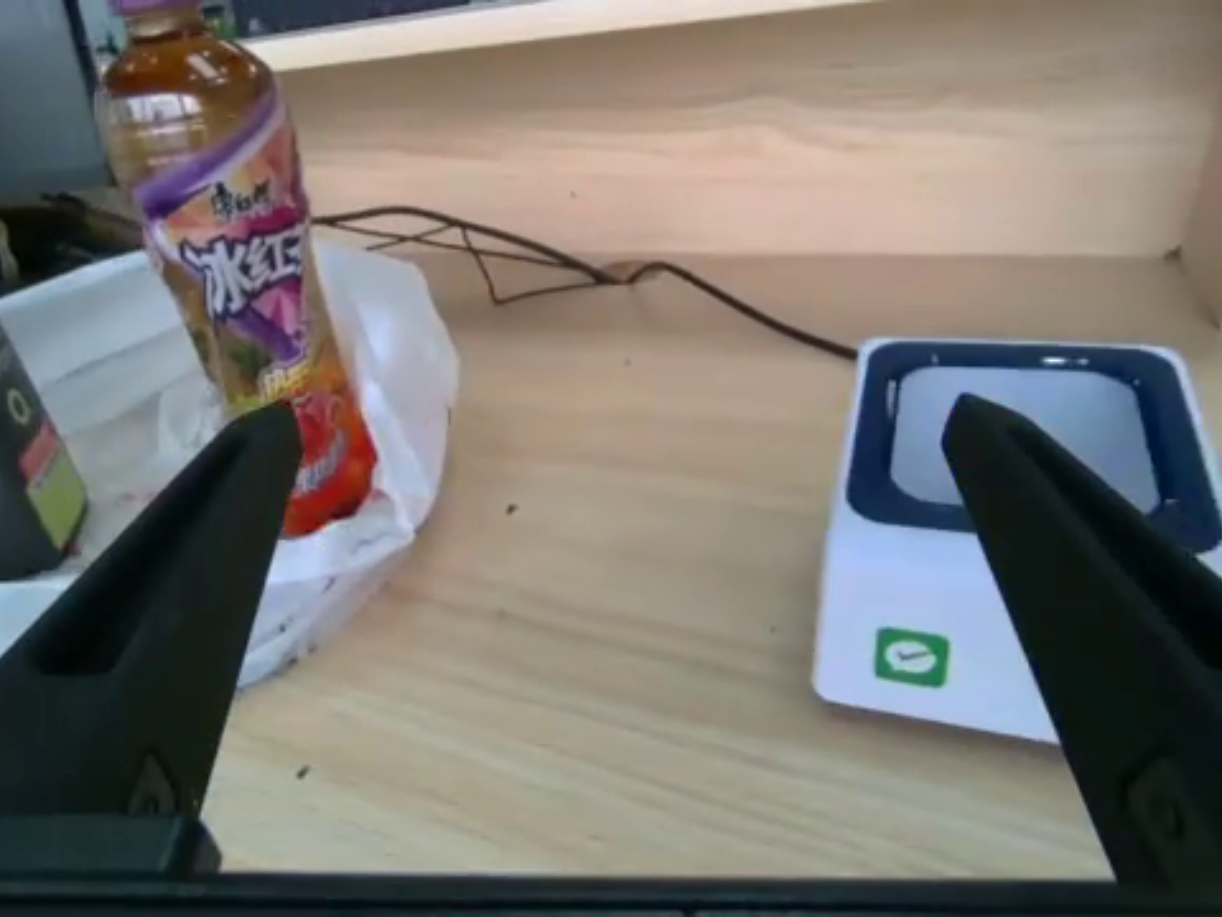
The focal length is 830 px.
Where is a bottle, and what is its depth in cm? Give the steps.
Pixel: (189, 103)
Opposite edges: (166, 281), (306, 234)
Size in the image = √((306 − 166)² + (281 − 234)²) = 148 px
Actual size ≈ 5.3 cm
Distance = focal length × actual size / size in the image = 830 × 5.3 / 148 = 29.7 cm
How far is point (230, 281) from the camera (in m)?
0.304
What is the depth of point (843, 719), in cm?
24.9
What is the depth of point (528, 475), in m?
0.391
